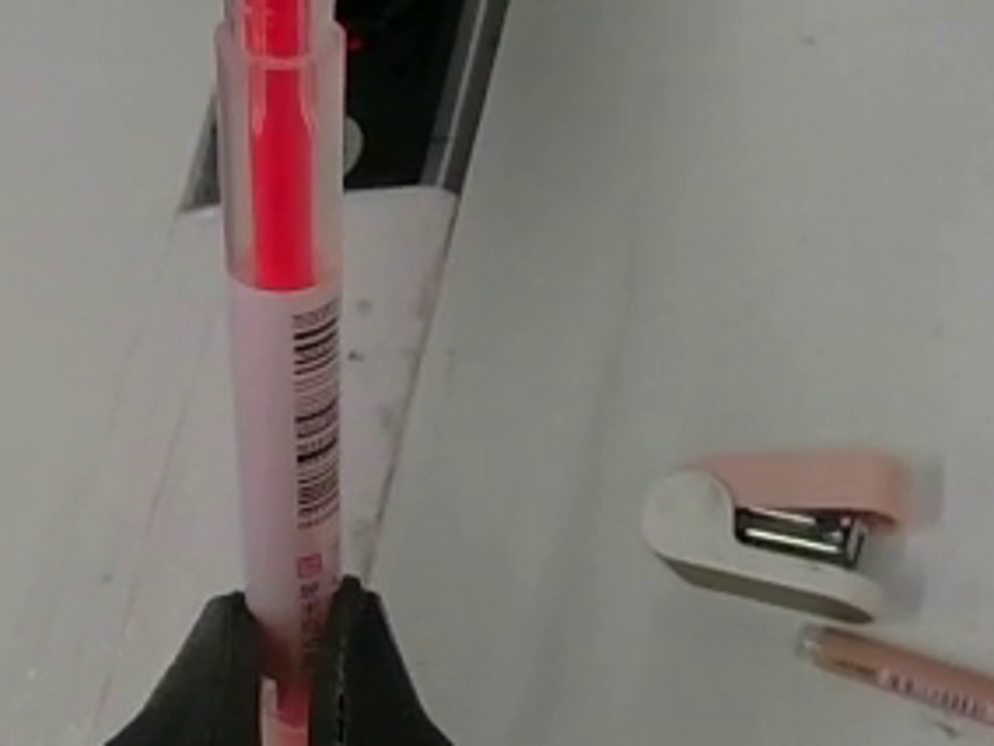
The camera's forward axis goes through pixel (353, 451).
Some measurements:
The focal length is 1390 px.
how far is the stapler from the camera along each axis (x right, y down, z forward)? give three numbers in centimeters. [10.8, 2.0, 36.8]
